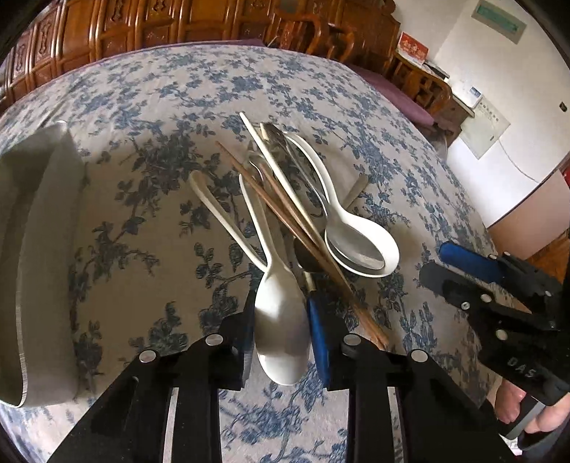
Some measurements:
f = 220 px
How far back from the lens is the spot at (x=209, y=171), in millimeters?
173
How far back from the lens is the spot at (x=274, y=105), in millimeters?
256
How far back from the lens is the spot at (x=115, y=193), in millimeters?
140
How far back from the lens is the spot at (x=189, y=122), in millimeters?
201
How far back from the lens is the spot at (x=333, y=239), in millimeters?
159
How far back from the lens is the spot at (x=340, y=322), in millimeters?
91
